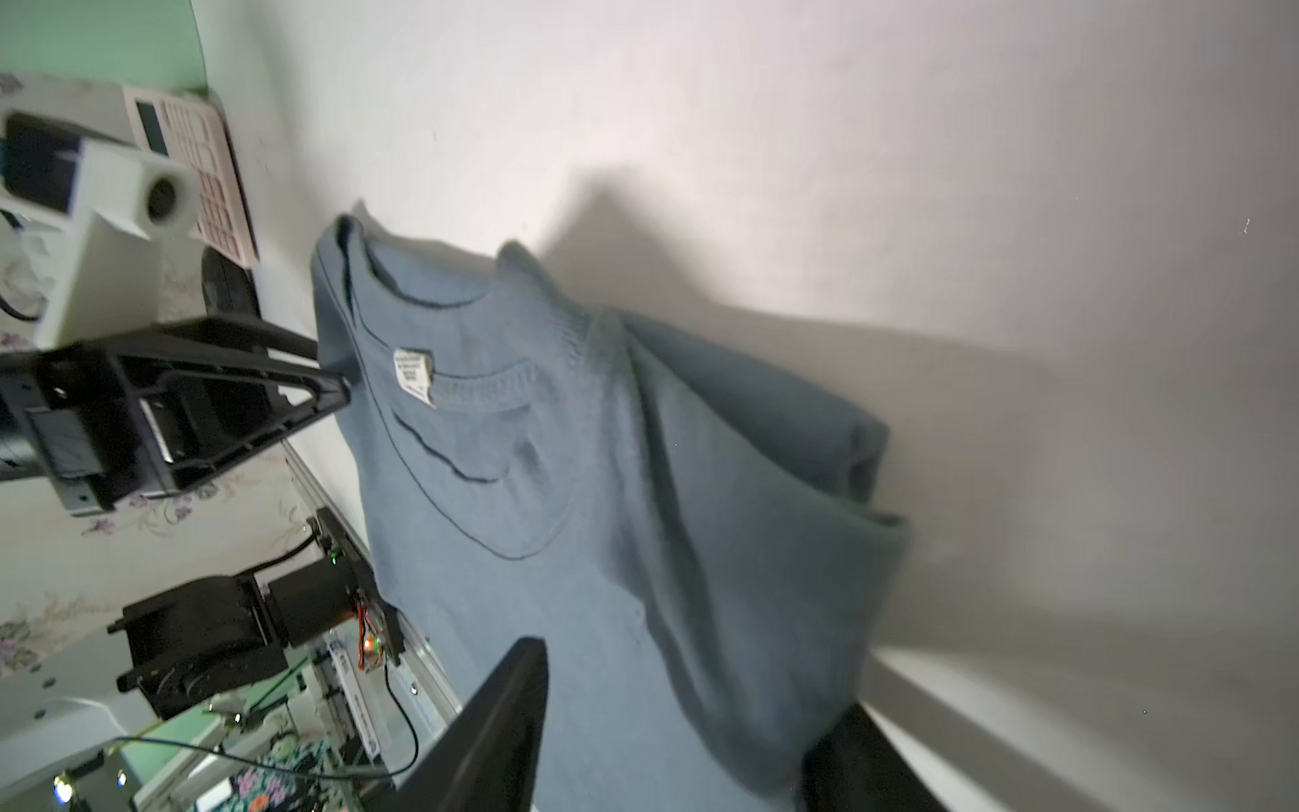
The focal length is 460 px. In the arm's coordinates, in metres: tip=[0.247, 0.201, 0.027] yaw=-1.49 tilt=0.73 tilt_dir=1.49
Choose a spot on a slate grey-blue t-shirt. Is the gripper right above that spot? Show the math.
Slate grey-blue t-shirt: pixel (714, 576)
Spot straight below the gripper: (713, 605)
Offset right in the picture ≈ 0.010 m
Offset up in the picture ≈ 0.024 m
Picture right, in the arm's axes = (cos(yaw), sin(yaw)) = (cos(-1.49), sin(-1.49)) = (0.081, -0.997)
Picture up, in the arm's axes = (-sin(yaw), cos(yaw)) = (0.997, 0.081)
Move = offset right × picture right + offset up × picture up = 0.010 × (0.081, -0.997) + 0.024 × (0.997, 0.081) = (0.025, -0.008) m
Goal = tip + move = (0.247, 0.201) + (0.025, -0.008) = (0.272, 0.193) m
Length of the move = √(0.025² + (-0.008)²) = 0.026 m
Lined up (within 0.02 m)? 0.026 ≥ 0.02, so no
